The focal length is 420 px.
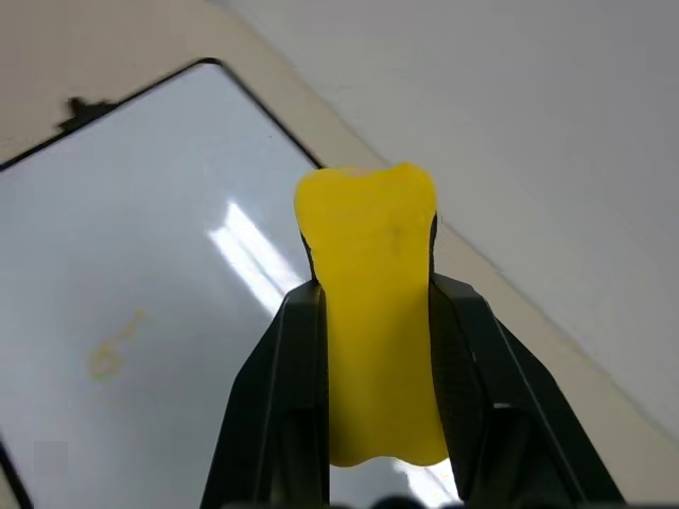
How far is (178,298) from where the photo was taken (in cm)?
20.8

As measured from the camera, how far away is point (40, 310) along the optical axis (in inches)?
8.03

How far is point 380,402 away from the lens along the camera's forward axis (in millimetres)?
87

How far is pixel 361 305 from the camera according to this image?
9.1cm

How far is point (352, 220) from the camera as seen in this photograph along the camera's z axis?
0.095 metres

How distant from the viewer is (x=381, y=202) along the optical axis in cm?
9.6

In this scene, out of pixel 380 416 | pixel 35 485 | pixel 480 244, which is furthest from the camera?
pixel 480 244

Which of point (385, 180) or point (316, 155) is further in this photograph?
point (316, 155)

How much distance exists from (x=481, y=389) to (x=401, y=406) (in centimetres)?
2.8

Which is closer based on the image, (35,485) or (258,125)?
(35,485)

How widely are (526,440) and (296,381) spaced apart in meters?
0.035

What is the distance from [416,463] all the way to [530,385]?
3.6 cm

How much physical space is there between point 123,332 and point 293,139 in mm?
143

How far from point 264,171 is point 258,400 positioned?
0.190 metres

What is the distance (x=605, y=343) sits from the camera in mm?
233

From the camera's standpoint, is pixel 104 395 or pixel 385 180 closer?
pixel 385 180

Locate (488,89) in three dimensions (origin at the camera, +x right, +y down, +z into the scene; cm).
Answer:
(10.2, -11.0, 27.6)

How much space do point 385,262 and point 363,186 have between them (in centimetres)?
1.8

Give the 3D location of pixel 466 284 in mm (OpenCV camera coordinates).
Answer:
(28, 6, 89)

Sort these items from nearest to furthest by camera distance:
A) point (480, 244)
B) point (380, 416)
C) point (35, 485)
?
point (380, 416)
point (35, 485)
point (480, 244)

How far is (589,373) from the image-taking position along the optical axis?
0.226 metres

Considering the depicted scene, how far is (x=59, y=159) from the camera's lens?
23.4 centimetres

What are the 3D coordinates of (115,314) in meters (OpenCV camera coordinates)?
(-0.108, 0.029, 0.205)
